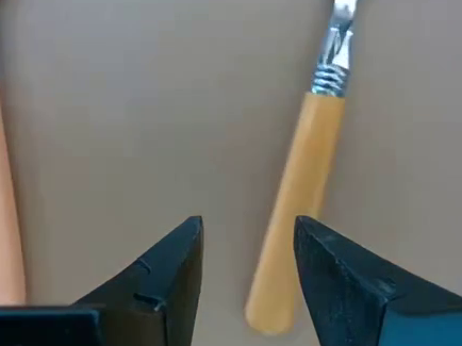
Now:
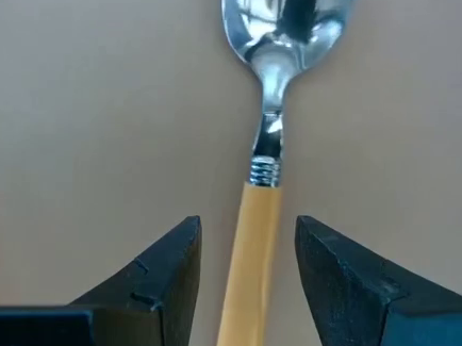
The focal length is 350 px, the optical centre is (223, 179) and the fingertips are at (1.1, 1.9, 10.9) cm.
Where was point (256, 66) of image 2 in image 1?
out of view
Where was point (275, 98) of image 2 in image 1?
[345, 10]
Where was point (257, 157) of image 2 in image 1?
[322, 64]
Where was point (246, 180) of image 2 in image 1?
[307, 90]
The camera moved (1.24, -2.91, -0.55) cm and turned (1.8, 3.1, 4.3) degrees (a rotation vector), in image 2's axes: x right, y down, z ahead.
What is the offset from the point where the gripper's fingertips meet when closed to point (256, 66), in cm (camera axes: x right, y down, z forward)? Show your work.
In image 1: out of view, so can't triangulate
Estimated depth ≈ 11.5 cm
Right of the camera = (x - centre x) · depth / focal length = (256 - 223) · 11.5 / 350 = 1.1 cm
Down from the camera = (y - centre y) · depth / focal length = (66 - 179) · 11.5 / 350 = -3.7 cm
From the fingertips = (right, down, depth) - fingertips = (1.1, -3.7, 11.5) - (1.1, 1.9, 10.9) = (0.0, -5.6, 0.6) cm
Is that point where the fingertips would close? no
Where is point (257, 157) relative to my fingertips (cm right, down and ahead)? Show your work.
In image 1: (322, 64)
Lens distortion: small
Without the rotation = (322, 64) rotated by (-1.8, -3.1, -4.3) degrees = (293, 71)
Parallax in y = 71 - 157 = -86 px
Pixels from centre = 71 - 179 = -108 px
Depth = (focal length · move down - pixels from centre · move ahead) / parallax = (350 · (-2.91) - (-108) · (-0.55)) / (-86) = (-1018.5 - 59.4) / (-86) = -1077.9 / (-86) = 12.5 cm
Right of the camera = (x - centre x) · depth / focal length = (257 - 223) · 12.5 / 350 = 1.2 cm
Down from the camera = (y - centre y) · depth / focal length = (157 - 179) · 12.5 / 350 = -0.8 cm
From the fingertips = (right, down, depth) - fingertips = (1.2, -0.8, 12.5) - (1.1, 1.9, 10.9) = (0.1, -2.7, 1.6) cm
Is that point where the fingertips would close? no
